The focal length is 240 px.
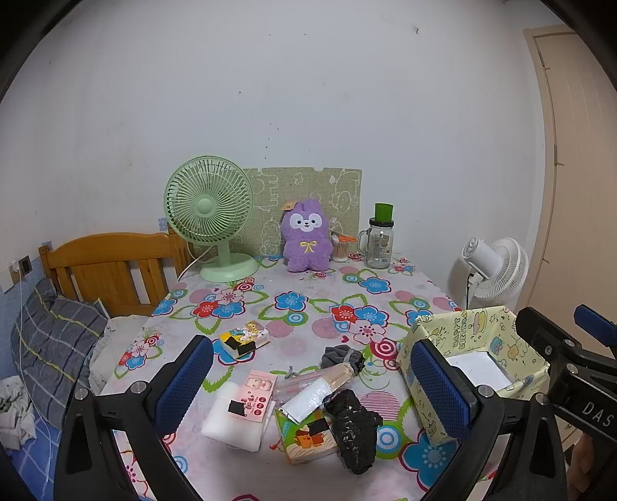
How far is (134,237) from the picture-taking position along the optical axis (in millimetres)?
661

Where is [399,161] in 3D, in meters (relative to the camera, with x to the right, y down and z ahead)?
(0.297, -0.365, 0.703)

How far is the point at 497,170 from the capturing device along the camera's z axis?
72.9cm

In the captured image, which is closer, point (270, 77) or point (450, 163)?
point (270, 77)

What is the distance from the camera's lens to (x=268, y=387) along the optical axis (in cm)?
28.4

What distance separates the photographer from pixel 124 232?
663 millimetres

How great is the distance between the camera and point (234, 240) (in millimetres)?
758

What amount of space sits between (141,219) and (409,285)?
899 millimetres

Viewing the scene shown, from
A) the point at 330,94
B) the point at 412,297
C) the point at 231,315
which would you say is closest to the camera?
the point at 231,315

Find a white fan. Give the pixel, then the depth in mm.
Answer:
(497, 267), 678 mm

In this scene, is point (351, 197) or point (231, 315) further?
point (351, 197)

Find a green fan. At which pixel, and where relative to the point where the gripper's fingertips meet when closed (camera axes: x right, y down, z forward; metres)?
(208, 212), offset (-0.229, -0.162, 0.354)

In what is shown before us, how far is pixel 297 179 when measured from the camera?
2.302 feet

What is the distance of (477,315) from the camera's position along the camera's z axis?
30.1cm

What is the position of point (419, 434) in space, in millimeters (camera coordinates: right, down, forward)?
(136, 207, 222)

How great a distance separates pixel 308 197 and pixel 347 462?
69.5 cm

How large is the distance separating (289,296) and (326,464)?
15.13 inches

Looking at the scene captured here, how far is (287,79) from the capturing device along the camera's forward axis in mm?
561

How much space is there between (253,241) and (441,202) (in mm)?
701
